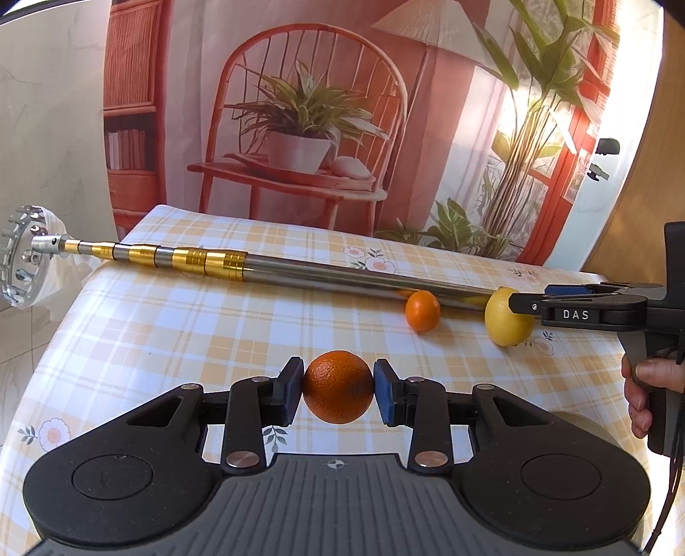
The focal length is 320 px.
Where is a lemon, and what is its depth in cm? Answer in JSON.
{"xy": [507, 329], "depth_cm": 28.7}
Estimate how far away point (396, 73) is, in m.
0.528
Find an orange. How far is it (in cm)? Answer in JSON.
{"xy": [338, 381], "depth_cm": 12.9}
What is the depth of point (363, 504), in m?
0.048
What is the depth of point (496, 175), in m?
0.645
